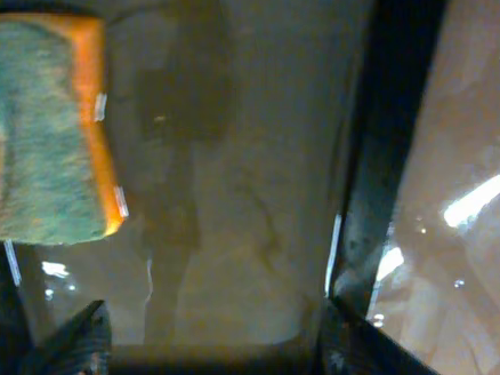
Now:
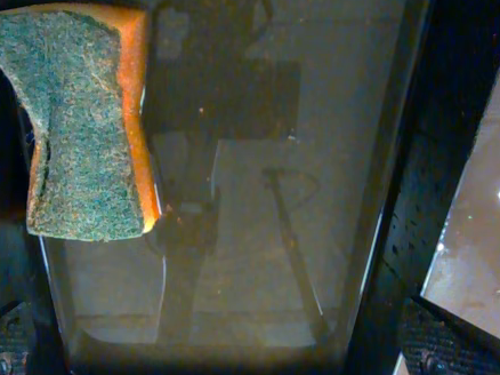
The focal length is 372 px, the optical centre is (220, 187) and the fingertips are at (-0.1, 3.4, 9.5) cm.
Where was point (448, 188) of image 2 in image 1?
[392, 184]
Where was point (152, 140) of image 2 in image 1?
[115, 146]
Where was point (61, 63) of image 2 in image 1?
[16, 71]
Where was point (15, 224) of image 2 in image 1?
out of view
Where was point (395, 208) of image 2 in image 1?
[351, 205]
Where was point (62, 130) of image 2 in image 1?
[21, 137]
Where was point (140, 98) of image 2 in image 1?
[99, 105]
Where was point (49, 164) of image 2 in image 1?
[10, 169]
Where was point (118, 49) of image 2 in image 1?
[72, 57]
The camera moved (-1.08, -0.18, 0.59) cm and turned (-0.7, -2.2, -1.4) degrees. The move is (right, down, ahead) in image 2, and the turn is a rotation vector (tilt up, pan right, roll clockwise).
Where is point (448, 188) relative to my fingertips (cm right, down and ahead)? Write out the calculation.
In image 1: (392, 184)
Lens distortion: small
With the camera's turn undone = (392, 184) rotated by (0.7, 2.2, 1.4) degrees = (410, 184)
Parallax in x = 410 - 448 = -38 px
Pixels from centre = 410 - 220 = 190 px
Depth = (focal length * move right - pixels from centre * move ahead) / parallax = (372 * (-1.08) - 190 * 0.59) / (-38) = (-401.76 - 112.1) / (-38) = -513.86 / (-38) = 13.5 cm
Right of the camera = (x - centre x) * depth / focal length = (448 - 220) * 13.5 / 372 = 8.3 cm
Down from the camera = (y - centre y) * depth / focal length = (188 - 187) * 13.5 / 372 = 0.0 cm
From the fingertips = (right, down, depth) - fingertips = (8.3, 0.0, 13.5) - (-0.1, 3.4, 9.5) = (8.4, -3.4, 4.0) cm
Is that point where the fingertips would close? no
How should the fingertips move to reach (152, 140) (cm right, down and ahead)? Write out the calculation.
In image 1: (115, 146)
Lens distortion: small
With the camera's turn undone = (115, 146) rotated by (0.7, 2.2, 1.4) degrees = (131, 139)
Parallax in x = 131 - 152 = -21 px
Pixels from centre = 131 - 220 = -89 px
Depth = (focal length * move right - pixels from centre * move ahead) / parallax = (372 * (-1.08) - (-89) * 0.59) / (-21) = (-401.76 - (-52.51)) / (-21) = -349.25 / (-21) = 16.6 cm
Right of the camera = (x - centre x) * depth / focal length = (152 - 220) * 16.6 / 372 = -3.0 cm
Down from the camera = (y - centre y) * depth / focal length = (140 - 187) * 16.6 / 372 = -2.1 cm
From the fingertips = (right, down, depth) - fingertips = (-3.0, -2.1, 16.6) - (-0.1, 3.4, 9.5) = (-2.9, -5.5, 7.1) cm
Is that point where the fingertips would close? no
